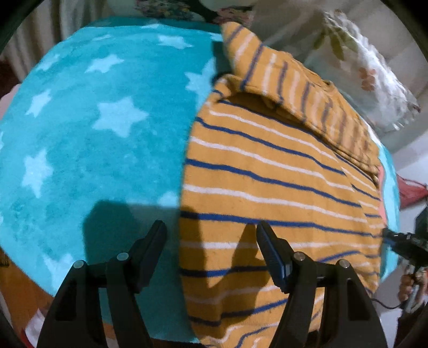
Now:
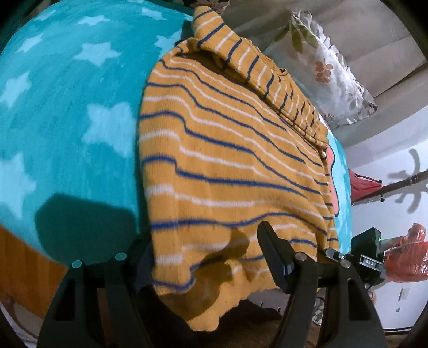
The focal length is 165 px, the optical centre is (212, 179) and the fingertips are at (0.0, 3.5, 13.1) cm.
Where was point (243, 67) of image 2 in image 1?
[296, 104]
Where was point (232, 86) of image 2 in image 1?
[287, 133]
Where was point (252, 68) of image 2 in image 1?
[305, 102]
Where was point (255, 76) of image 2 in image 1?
[310, 111]
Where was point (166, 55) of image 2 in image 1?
[204, 108]
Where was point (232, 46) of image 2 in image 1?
[278, 76]
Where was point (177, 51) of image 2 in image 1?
[216, 99]
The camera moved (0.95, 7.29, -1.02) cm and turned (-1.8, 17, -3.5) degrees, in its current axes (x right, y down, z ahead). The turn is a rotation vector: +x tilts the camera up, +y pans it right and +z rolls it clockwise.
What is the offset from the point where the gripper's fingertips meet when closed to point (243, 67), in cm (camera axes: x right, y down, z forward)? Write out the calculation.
Same point in image 1: (296, 104)
Lens distortion: too large to triangulate
Depth ≈ 20.0 cm
Right of the camera ≈ 4.6 cm
Down from the camera ≈ -16.6 cm
From the fingertips = (right, down, depth) − fingertips = (4.6, -16.6, 20.0) − (0.0, 3.5, 13.1) = (4.6, -20.1, 6.9) cm
If I closed now, would that point be between the fingertips? no
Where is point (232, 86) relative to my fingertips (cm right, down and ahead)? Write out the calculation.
Same point in image 1: (287, 133)
Lens distortion: too large to triangulate
Depth ≈ 20.0 cm
Right of the camera ≈ 2.7 cm
Down from the camera ≈ -12.7 cm
From the fingertips = (right, down, depth) − fingertips = (2.7, -12.7, 20.0) − (0.0, 3.5, 13.1) = (2.7, -16.2, 6.9) cm
If I closed now, would that point be between the fingertips? no
